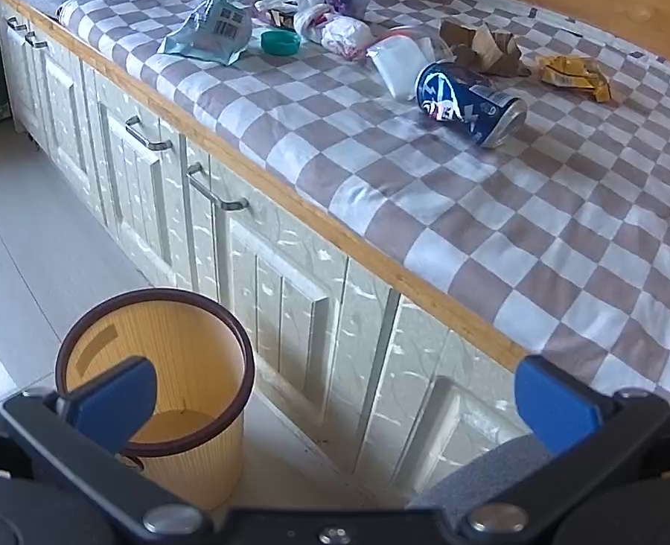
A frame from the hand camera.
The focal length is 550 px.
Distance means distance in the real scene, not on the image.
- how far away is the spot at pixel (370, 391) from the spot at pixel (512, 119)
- about 0.327 meters
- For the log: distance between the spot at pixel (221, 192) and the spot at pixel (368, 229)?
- about 0.284 meters
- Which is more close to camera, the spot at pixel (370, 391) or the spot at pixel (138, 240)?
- the spot at pixel (370, 391)
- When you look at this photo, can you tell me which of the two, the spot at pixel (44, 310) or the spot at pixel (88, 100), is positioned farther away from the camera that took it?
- the spot at pixel (44, 310)
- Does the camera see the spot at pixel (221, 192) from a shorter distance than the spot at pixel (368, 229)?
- no
